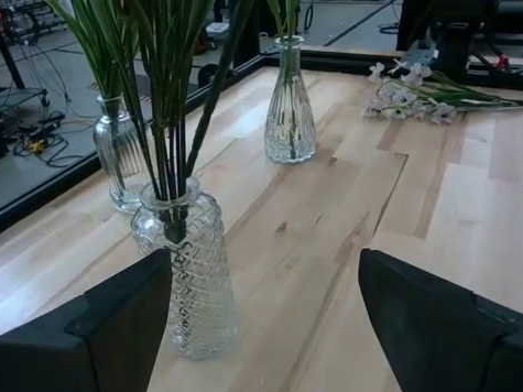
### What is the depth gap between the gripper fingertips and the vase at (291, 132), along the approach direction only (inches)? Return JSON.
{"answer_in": 13.9}

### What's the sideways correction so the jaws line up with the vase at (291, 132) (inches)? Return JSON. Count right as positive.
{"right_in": 2.3}

